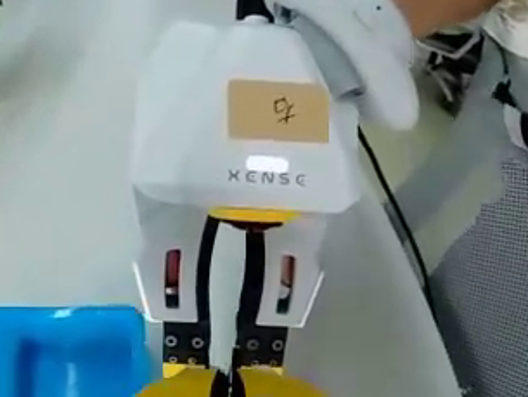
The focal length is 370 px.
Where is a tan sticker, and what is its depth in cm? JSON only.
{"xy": [281, 111], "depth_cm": 8.5}
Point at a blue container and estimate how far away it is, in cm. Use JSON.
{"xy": [57, 371], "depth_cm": 23.5}
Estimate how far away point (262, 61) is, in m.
0.09
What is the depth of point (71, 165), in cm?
38.7
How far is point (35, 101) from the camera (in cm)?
47.9
